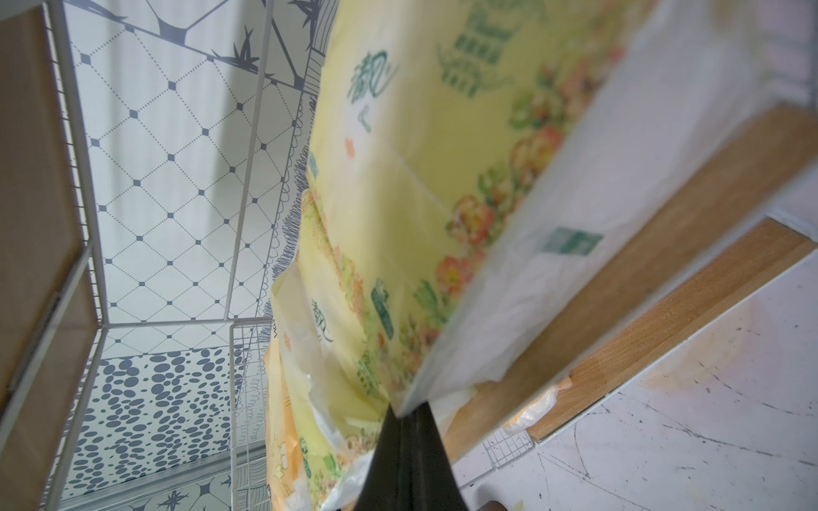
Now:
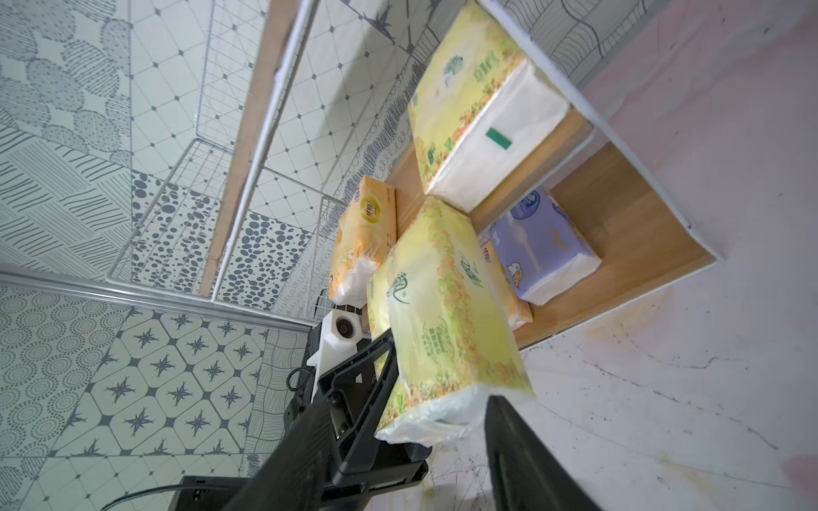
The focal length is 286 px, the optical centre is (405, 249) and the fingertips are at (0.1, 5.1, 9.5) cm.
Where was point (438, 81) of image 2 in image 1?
[345, 120]
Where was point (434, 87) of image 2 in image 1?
[341, 135]
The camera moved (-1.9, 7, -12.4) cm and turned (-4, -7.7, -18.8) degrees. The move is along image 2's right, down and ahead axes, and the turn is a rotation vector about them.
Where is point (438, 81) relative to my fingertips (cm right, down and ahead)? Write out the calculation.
Same point in image 1: (345, 120)
Lens distortion: small, but non-square pixels can throw off triangulation
Estimated depth ≈ 21.8 cm
Right of the camera ≈ 2.5 cm
Down from the camera ≈ -12.0 cm
Offset = (right, down, depth) − fingertips = (2.5, -12.0, 21.8) − (0.1, 5.1, 9.5) = (2.4, -17.1, 12.3) cm
Between the fingers? no
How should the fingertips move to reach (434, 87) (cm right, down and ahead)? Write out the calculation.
Same point in image 1: (341, 135)
Lens distortion: small, but non-square pixels can throw off triangulation
Estimated depth ≈ 22.2 cm
Right of the camera ≈ 2.3 cm
Down from the camera ≈ -11.7 cm
Offset = (right, down, depth) − fingertips = (2.3, -11.7, 22.2) − (0.1, 5.1, 9.5) = (2.2, -16.8, 12.7) cm
Between the fingers? no
